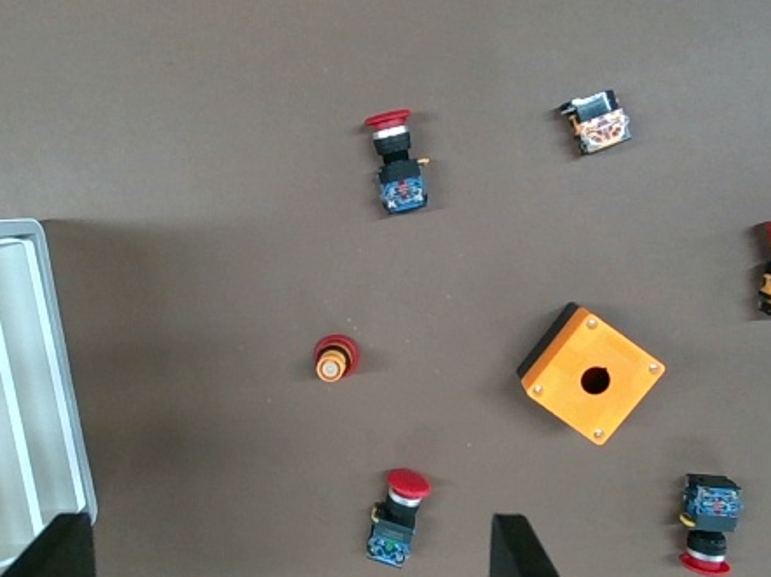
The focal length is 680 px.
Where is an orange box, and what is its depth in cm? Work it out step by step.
Position in the image: (585, 373)
Endpoints: (541, 341), (634, 407)
Size in the image = √((634 - 541)² + (407 - 341)²) = 114 px
Physical size ≈ 8.2 cm
Distance = focal length × physical size / size in the image = 680 × 8.2 / 114 = 48.9 cm
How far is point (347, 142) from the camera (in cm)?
54.9
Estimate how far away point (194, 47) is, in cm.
54.9
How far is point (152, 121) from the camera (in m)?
0.56
